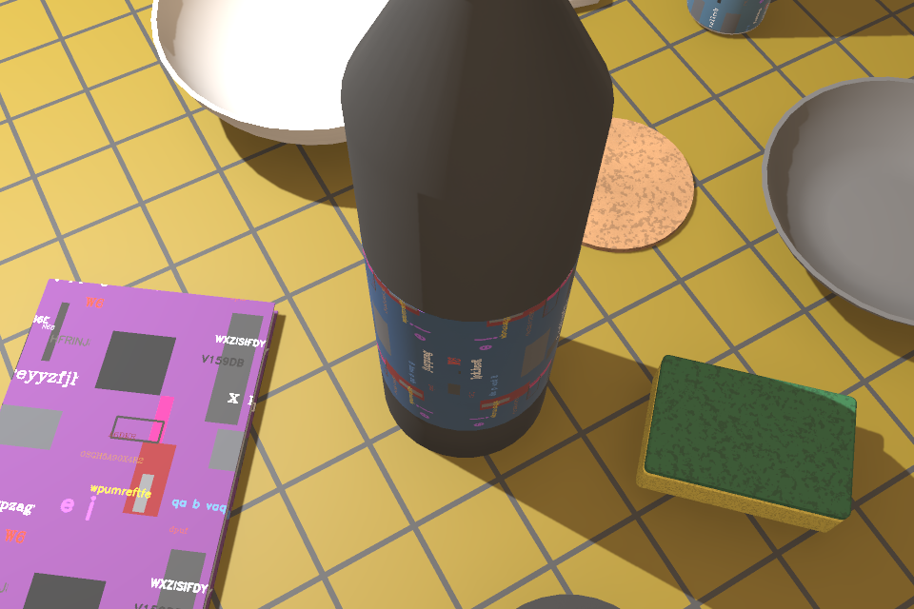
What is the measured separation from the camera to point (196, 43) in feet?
1.89

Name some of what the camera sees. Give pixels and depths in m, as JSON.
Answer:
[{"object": "bowl", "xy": [265, 61], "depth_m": 0.605}]

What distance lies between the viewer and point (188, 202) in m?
0.56

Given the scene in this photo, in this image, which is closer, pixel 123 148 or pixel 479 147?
pixel 479 147

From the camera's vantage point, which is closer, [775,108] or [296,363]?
[296,363]

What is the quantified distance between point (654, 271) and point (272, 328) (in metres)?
0.22

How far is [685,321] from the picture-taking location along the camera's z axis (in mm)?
523

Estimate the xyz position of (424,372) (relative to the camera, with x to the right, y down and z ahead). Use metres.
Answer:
(-0.014, 0.029, 0.399)

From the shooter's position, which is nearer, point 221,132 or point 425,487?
point 425,487

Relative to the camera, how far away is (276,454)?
48.4 centimetres

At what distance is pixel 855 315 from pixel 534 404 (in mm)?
202

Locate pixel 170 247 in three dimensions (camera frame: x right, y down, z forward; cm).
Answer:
(-16.7, -3.3, 54.2)

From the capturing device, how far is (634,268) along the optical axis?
21.21 inches

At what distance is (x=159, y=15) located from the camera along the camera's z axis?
0.55m

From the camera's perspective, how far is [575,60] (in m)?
0.27

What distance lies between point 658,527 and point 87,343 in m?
0.32

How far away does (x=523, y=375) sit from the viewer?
1.338 feet

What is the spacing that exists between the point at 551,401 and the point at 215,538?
0.607ft
